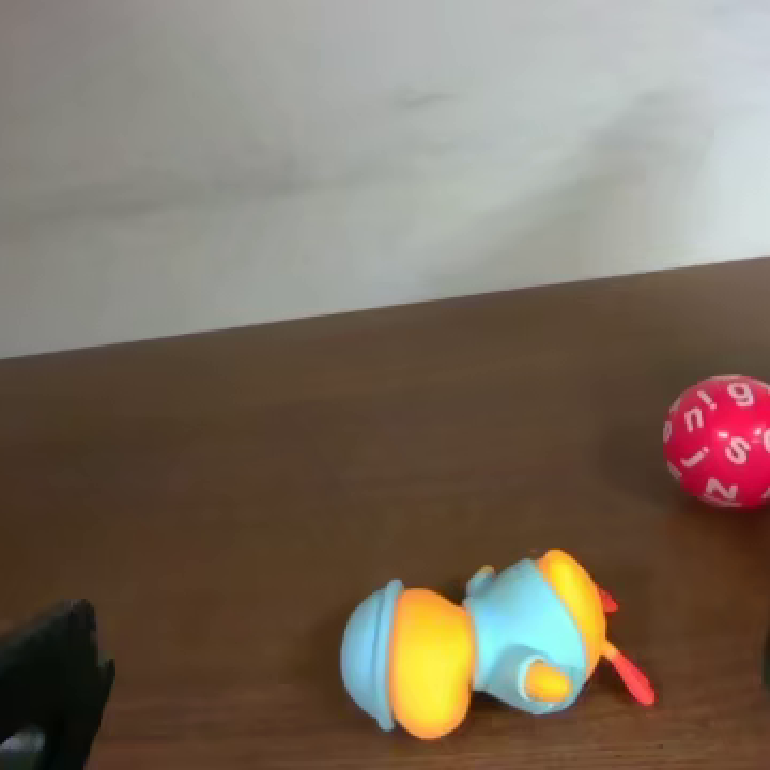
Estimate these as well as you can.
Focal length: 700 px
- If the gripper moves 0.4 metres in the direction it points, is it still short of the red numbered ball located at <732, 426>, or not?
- No.
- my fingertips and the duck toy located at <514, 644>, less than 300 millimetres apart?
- Yes.
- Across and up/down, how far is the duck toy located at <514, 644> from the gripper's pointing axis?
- 0.026 metres right / 0.120 metres down.
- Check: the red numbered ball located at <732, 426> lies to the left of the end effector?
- No.
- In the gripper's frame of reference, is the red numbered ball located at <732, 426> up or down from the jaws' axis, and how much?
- 0.084 metres down.
